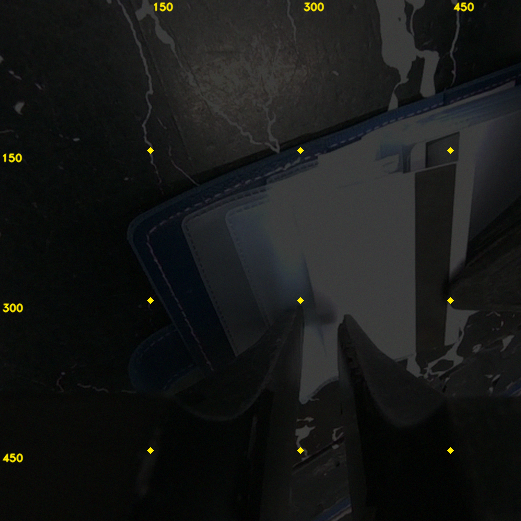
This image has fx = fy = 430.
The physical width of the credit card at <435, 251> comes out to 5 centimeters.
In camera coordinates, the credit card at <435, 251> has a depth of 14 centimeters.
